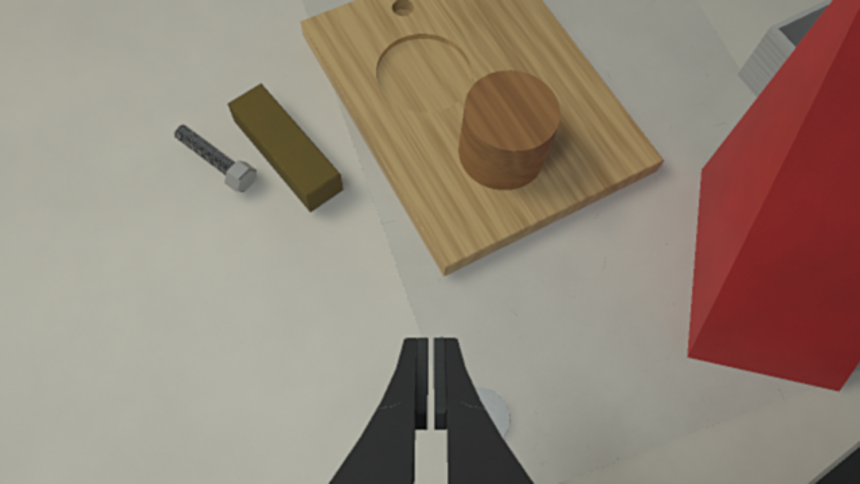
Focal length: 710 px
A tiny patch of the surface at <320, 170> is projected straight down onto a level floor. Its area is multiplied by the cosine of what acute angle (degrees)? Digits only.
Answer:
0
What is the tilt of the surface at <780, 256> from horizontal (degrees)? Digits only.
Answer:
59
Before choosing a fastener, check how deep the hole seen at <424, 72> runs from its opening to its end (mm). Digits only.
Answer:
4
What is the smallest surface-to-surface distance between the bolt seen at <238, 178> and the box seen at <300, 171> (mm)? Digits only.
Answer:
7
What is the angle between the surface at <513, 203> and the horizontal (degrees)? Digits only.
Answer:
0
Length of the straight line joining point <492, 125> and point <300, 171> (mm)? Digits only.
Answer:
88
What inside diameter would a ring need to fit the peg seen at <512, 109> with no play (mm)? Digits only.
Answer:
41
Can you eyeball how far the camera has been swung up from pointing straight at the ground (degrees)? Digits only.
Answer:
24
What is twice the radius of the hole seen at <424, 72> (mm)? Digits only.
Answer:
47
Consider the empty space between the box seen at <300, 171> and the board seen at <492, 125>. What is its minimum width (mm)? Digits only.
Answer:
21
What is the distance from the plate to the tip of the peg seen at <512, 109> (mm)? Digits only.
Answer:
34
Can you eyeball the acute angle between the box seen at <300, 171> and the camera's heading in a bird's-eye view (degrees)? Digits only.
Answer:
45
